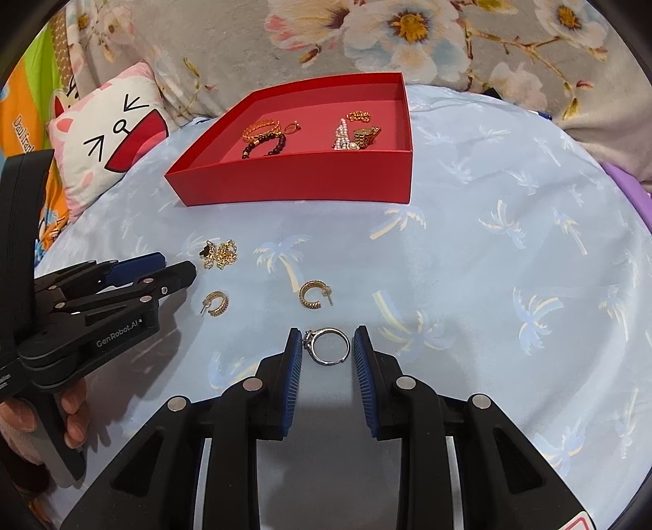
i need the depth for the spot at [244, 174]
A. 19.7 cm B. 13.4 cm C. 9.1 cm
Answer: A
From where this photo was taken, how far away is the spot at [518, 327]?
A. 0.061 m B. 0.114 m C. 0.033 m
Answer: B
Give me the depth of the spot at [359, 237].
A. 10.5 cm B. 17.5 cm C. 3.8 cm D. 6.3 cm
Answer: B
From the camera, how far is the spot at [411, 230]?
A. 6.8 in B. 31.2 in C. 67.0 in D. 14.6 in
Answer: A
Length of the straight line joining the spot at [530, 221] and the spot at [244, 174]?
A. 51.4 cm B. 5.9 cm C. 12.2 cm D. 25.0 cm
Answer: D
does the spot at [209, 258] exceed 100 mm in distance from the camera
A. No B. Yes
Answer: B
